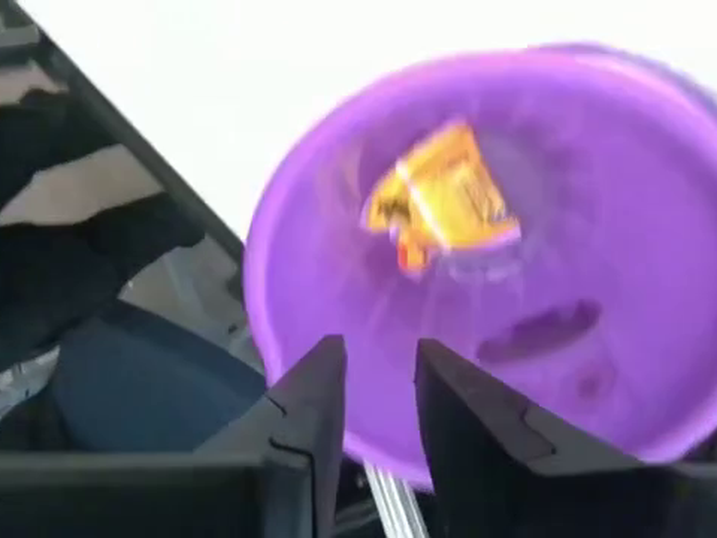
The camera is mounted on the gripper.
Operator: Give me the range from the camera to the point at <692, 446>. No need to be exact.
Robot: 17 centimeters
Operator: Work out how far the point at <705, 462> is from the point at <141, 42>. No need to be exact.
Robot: 38 centimeters
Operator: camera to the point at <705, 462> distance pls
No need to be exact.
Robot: 24 centimeters
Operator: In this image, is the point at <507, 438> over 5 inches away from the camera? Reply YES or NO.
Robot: NO
